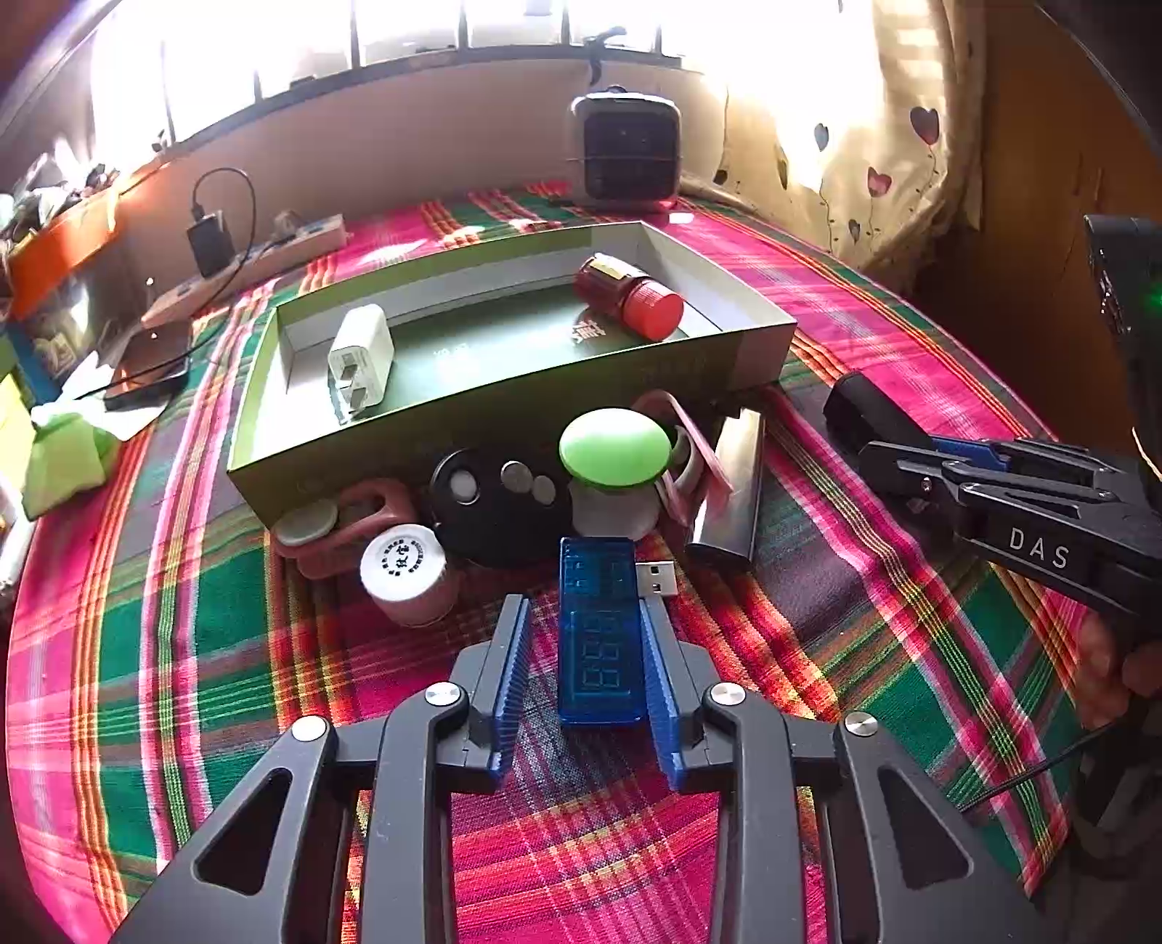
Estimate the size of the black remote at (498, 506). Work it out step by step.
True span ≈ 3.9 cm
Edges: (491, 446), (507, 568)
Apparent span = √((507 − 491)² + (568 − 446)²) = 123 px
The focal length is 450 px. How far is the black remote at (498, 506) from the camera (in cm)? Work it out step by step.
Depth = focal length × true span ÷ apparent span = 450 × 3.9 ÷ 123 = 14.3 cm
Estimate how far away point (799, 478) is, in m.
0.166
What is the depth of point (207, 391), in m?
0.209
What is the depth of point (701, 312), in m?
0.243
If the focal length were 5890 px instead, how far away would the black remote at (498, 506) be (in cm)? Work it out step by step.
Depth = focal length × true span ÷ apparent span = 5890 × 3.9 ÷ 123 = 186.8 cm
